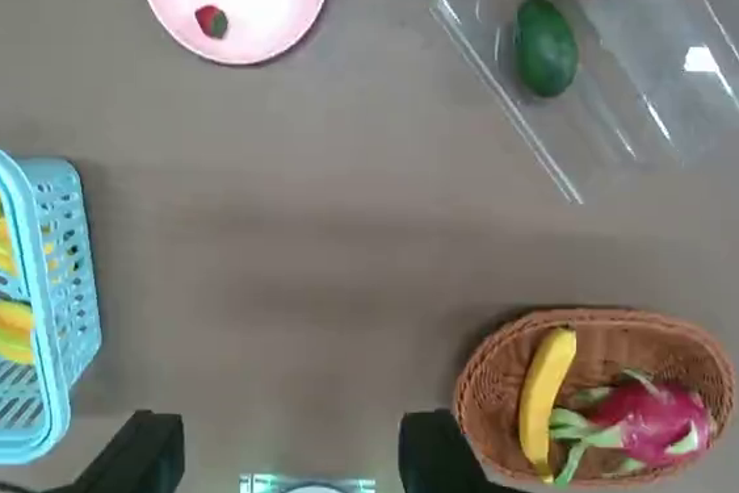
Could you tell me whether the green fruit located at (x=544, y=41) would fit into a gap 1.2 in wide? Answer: No
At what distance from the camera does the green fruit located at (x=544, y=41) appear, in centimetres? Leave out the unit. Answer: 48.2
